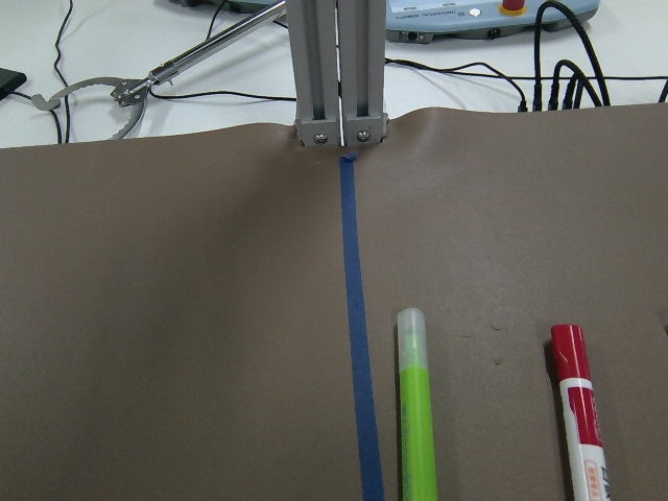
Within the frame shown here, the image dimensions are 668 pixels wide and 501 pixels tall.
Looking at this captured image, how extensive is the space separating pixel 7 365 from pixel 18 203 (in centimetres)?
14.0

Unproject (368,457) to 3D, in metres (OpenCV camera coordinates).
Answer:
(0.017, 0.104, 0.239)

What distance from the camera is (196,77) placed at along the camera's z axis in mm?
644

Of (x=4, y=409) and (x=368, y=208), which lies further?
(x=368, y=208)

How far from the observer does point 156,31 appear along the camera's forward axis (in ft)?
2.379

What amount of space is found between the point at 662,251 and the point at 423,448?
0.668 ft

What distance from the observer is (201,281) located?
0.309 meters

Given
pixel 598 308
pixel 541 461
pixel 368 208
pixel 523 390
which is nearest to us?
pixel 541 461

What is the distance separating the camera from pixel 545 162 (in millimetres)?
357

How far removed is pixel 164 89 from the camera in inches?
24.76

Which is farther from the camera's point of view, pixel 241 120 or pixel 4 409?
pixel 241 120

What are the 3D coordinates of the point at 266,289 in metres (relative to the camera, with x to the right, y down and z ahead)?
(-0.042, 0.026, 0.302)

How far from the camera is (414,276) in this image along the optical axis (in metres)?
0.303

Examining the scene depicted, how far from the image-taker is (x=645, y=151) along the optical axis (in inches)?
14.11

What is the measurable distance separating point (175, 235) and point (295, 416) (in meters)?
0.155

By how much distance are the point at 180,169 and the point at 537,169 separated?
270mm

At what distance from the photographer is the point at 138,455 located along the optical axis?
0.245 m

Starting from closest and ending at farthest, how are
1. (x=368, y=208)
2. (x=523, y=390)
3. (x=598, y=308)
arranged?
(x=523, y=390) < (x=598, y=308) < (x=368, y=208)

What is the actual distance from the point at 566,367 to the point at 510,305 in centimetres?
4.8

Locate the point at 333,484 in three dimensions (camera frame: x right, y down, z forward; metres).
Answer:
(0.000, 0.114, 0.232)

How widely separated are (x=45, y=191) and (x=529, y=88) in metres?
0.526

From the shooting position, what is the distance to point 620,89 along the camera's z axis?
0.575 meters

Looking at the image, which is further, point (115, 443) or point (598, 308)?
point (598, 308)
